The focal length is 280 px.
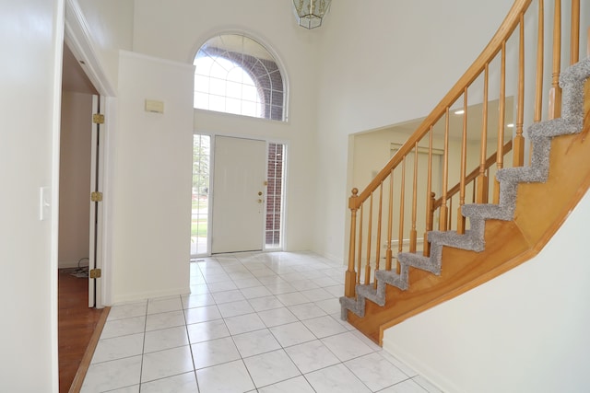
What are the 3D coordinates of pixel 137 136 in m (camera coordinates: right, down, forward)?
(-1.51, -0.58, 2.72)

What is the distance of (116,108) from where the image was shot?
2592 millimetres

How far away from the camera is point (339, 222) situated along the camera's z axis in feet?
14.6

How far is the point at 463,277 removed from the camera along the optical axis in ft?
5.22

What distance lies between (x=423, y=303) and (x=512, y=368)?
51 cm

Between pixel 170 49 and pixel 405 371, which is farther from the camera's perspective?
pixel 170 49

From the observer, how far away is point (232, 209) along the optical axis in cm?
464

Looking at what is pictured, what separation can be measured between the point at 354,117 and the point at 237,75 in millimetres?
2055

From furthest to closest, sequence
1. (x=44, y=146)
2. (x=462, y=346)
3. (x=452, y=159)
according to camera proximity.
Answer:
1. (x=452, y=159)
2. (x=462, y=346)
3. (x=44, y=146)

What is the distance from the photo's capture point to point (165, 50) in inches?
159

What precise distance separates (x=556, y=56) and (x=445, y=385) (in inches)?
71.5

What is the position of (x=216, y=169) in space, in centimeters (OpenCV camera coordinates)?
(-125, -42, 448)

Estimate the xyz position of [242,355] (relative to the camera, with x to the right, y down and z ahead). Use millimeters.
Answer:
(-362, 1108, 1963)

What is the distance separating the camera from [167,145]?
9.31ft

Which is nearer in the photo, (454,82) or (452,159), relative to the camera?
(454,82)

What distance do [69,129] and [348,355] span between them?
4301mm

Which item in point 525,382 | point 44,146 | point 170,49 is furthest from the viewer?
point 170,49

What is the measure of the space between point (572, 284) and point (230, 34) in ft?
16.3

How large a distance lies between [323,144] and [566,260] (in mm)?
3916

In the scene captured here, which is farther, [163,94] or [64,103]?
[64,103]

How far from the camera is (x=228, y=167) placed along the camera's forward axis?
15.0ft

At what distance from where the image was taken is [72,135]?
378 cm

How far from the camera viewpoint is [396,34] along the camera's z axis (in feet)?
11.4
